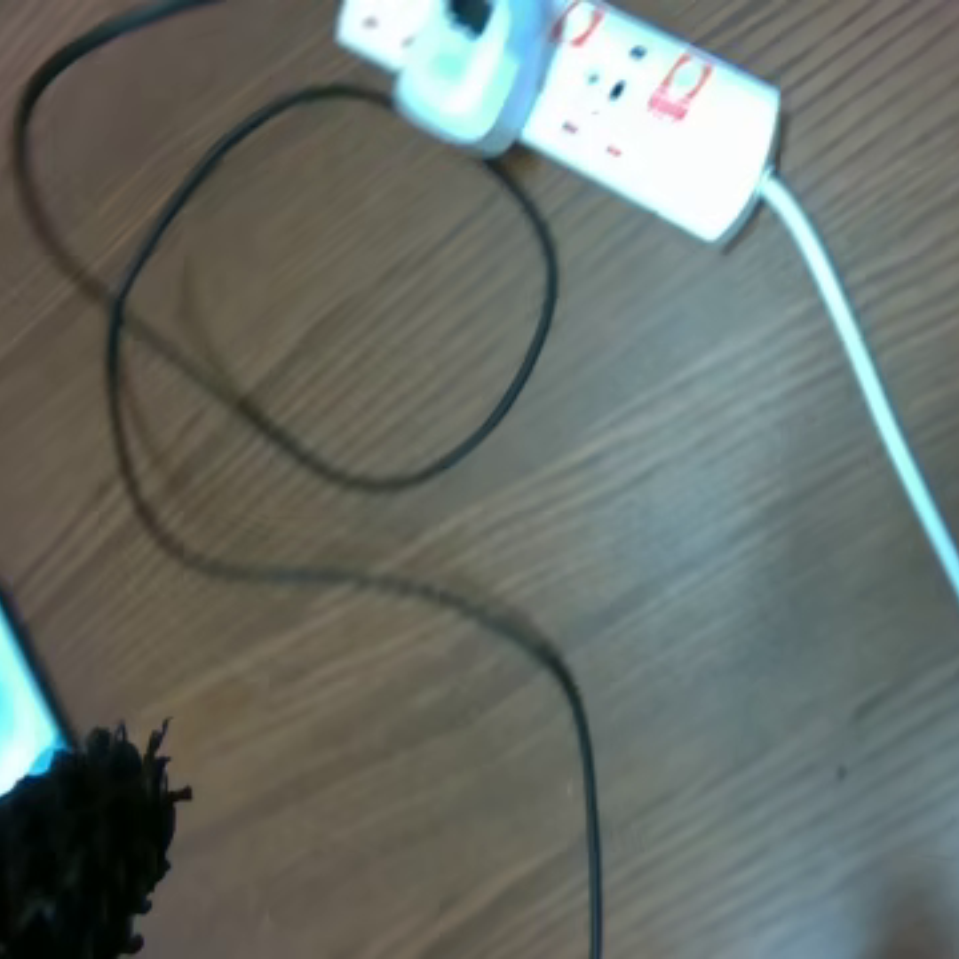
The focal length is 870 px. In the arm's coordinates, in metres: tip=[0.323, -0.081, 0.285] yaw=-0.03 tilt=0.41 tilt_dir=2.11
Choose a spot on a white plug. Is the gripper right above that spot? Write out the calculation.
White plug: at (478, 62)
Where the gripper would land: (757, 501)
Offset right in the image ≈ -0.109 m
Offset up in the image ≈ 0.176 m
Image right, in the arm's axes = (cos(yaw), sin(yaw)) = (cos(-0.03), sin(-0.03)) = (1.000, -0.030)
Image up, in the arm's axes = (-sin(yaw), cos(yaw)) = (0.030, 1.000)
Move = offset right * image right + offset up * image up = -0.109 * (1.000, -0.030) + 0.176 * (0.030, 1.000) = (-0.104, 0.179) m
New position = tip + move = (0.323, -0.081) + (-0.104, 0.179) = (0.219, 0.098) m
Distance to move = sqrt((-0.104)^2 + 0.179^2) = 0.207 m
Lined up (within 0.02 m)? 0.207 >= 0.02, so no
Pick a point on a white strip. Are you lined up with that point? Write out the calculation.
White strip: at (779, 198)
Where the gripper would land: (757, 501)
Offset right in the image ≈ 0.006 m
Offset up in the image ≈ 0.127 m
Image right, in the arm's axes = (cos(yaw), sin(yaw)) = (cos(-0.03), sin(-0.03)) = (1.000, -0.030)
Image up, in the arm's axes = (-sin(yaw), cos(yaw)) = (0.030, 1.000)
Move = offset right * image right + offset up * image up = 0.006 * (1.000, -0.030) + 0.127 * (0.030, 1.000) = (0.010, 0.127) m
New position = tip + move = (0.323, -0.081) + (0.010, 0.127) = (0.333, 0.046) m
Distance to move = sqrt(0.010^2 + 0.127^2) = 0.127 m
Lined up (within 0.02 m)? 0.127 >= 0.02, so no
